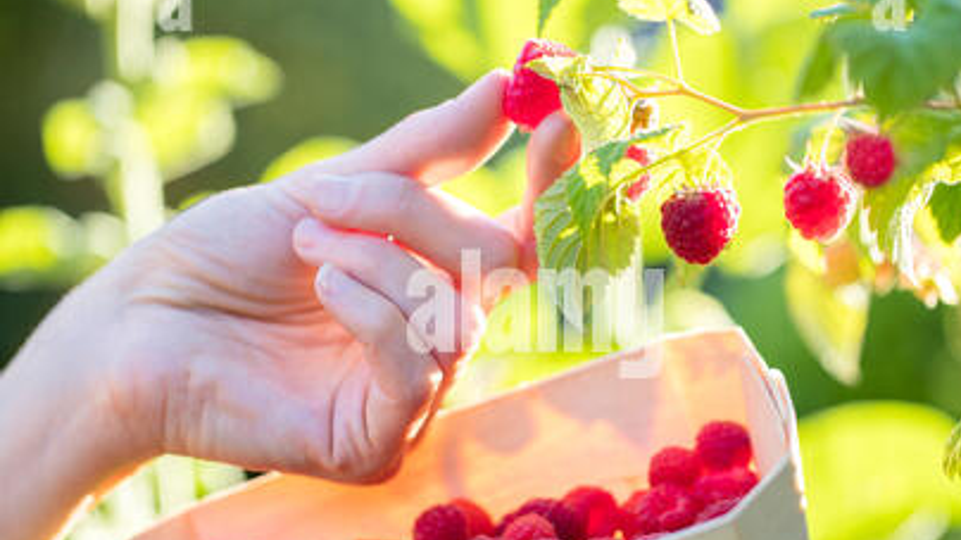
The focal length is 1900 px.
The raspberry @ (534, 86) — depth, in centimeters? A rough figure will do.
46
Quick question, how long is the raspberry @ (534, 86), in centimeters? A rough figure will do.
2
